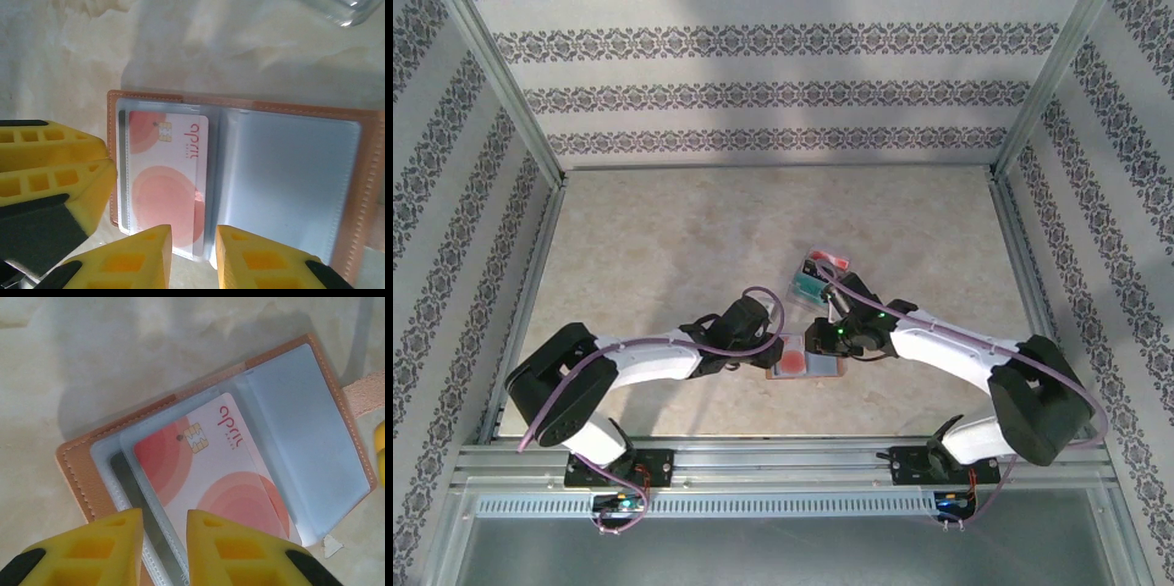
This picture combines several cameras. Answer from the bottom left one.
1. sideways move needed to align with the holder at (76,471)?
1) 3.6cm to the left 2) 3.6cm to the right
1
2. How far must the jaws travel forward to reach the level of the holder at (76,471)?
1.9cm
